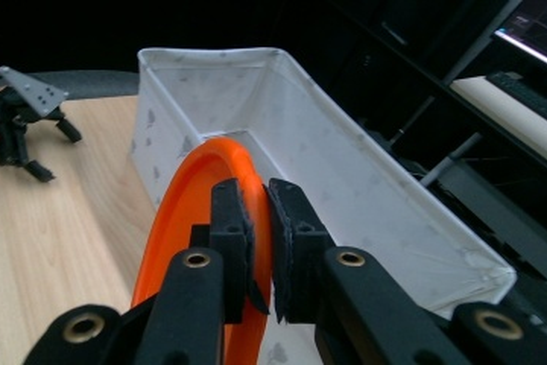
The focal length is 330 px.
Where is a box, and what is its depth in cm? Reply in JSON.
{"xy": [240, 95], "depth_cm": 62.1}
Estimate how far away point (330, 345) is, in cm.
7.0
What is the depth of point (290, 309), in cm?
8.0
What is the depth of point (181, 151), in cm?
39.2
